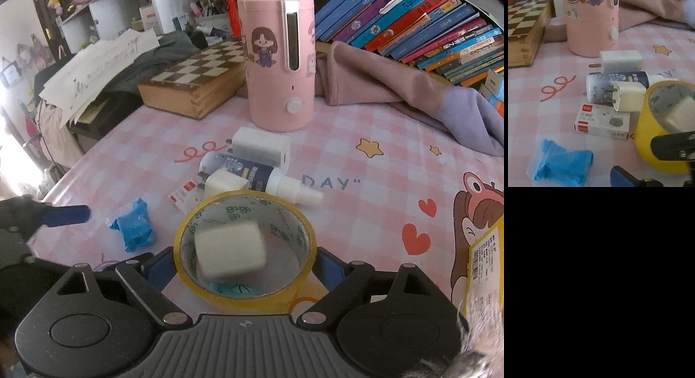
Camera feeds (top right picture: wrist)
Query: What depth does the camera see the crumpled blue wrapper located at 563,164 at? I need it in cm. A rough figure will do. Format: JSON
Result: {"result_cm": 15}
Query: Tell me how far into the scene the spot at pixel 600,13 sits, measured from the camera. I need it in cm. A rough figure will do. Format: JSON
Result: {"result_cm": 27}
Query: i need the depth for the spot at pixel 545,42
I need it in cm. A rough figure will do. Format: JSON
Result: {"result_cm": 35}
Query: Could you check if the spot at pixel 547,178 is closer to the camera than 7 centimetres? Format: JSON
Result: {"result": false}
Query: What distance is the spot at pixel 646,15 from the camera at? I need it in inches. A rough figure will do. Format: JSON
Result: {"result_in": 17}
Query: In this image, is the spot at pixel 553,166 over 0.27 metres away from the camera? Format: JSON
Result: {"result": false}
